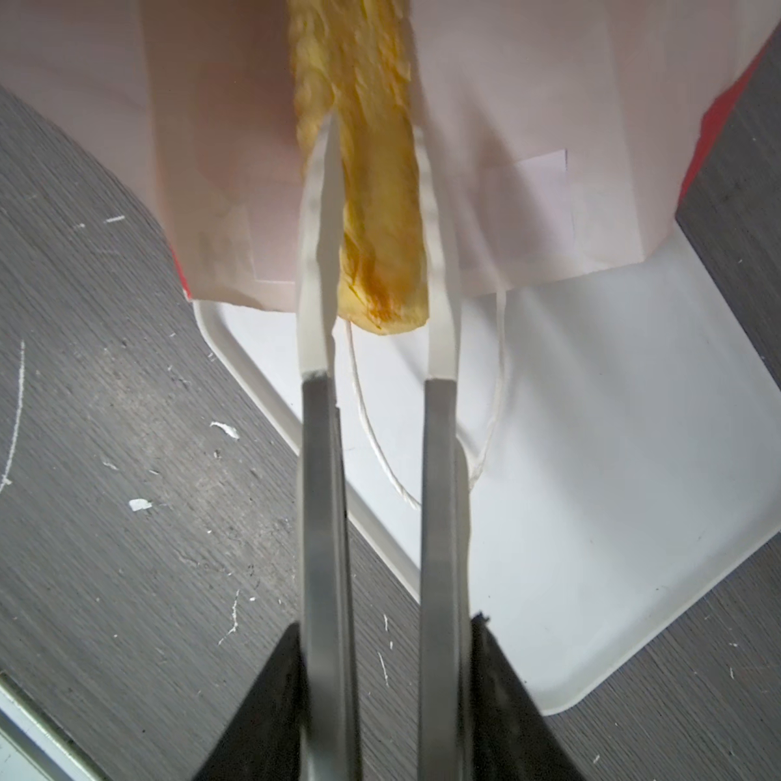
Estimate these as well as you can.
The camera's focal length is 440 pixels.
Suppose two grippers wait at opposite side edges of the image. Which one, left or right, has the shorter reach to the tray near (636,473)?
Right.
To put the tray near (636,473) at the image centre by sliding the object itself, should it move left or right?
Left.
